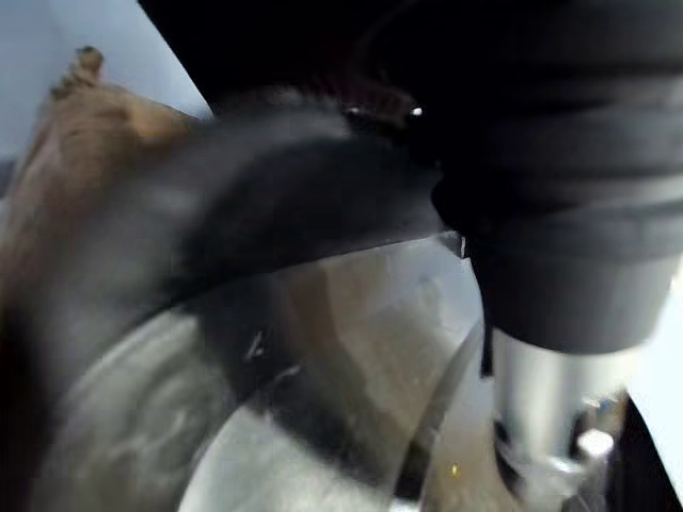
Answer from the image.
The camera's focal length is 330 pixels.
Need the closer of the spot at pixel (49, 312) and the spot at pixel (104, 492) to the camera. Return JSON. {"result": "spot at pixel (49, 312)"}
Guess how far the spot at pixel (86, 150) is from the lens. [meters] Return JSON. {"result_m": 0.087}
What's the distance from my viewpoint to the spot at pixel (81, 351)? [meters] Return JSON. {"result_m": 0.073}
How far are the spot at pixel (81, 351) and the spot at pixel (413, 187) from each other? [meters] Return JSON. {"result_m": 0.091}
How much distance separates the camera from the spot at pixel (57, 166)? [meters] Return JSON. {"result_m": 0.085}
The spot at pixel (57, 166) is how far from the spot at pixel (203, 386)? [meters] Return JSON. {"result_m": 0.068}
Determine whether the spot at pixel (413, 187) is positioned at a distance of less than 0.05 meters from the camera. Return JSON. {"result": false}
